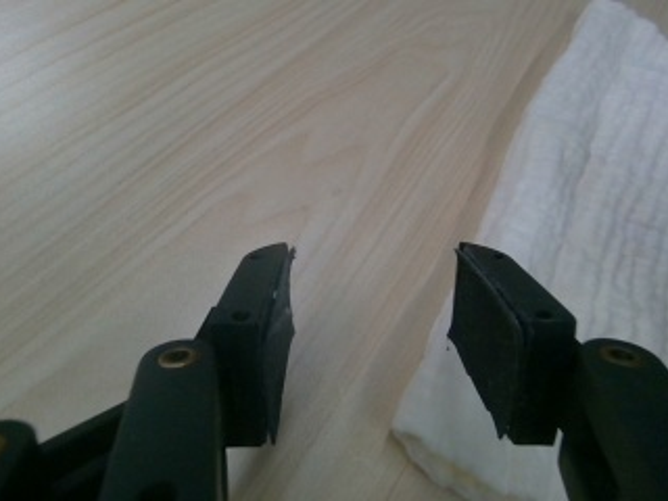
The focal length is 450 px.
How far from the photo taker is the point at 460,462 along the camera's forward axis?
131 mm

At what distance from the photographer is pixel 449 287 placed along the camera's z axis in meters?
0.160

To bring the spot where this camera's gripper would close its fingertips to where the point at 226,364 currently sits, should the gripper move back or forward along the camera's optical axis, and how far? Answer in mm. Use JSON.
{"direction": "back", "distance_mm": 41}

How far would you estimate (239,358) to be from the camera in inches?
2.86

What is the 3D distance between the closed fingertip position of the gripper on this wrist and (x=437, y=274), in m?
0.056

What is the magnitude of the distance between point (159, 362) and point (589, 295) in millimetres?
158

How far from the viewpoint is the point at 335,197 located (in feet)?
0.562

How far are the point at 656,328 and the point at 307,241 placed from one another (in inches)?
5.20

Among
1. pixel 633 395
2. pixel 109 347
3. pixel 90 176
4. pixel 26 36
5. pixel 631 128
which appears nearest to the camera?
pixel 633 395

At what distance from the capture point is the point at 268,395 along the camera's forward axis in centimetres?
7.6

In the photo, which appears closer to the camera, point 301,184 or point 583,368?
point 583,368

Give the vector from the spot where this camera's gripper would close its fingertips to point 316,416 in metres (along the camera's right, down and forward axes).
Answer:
(-0.014, 0.040, 0.016)

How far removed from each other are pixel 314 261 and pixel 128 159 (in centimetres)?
7.8

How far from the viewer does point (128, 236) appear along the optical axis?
14.8 centimetres

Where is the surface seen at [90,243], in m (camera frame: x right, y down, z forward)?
(-0.078, -0.002, 0.144)

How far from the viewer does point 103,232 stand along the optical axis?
0.147 metres

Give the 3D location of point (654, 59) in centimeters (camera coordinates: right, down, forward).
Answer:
(18.8, -11.2, 26.5)

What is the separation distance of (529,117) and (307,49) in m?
0.111

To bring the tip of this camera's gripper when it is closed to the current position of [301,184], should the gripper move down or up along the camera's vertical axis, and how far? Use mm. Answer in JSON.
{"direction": "up", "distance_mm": 32}

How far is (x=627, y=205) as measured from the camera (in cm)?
19.8

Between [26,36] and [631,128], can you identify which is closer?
[26,36]

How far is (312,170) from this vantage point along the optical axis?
176 mm

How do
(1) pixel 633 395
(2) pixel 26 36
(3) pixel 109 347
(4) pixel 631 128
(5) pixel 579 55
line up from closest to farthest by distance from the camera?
(1) pixel 633 395, (3) pixel 109 347, (2) pixel 26 36, (4) pixel 631 128, (5) pixel 579 55

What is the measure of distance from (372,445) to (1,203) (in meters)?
0.140

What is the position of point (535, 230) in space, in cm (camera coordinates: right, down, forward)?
(8.0, -0.8, 18.1)

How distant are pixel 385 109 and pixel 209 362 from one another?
0.162 metres
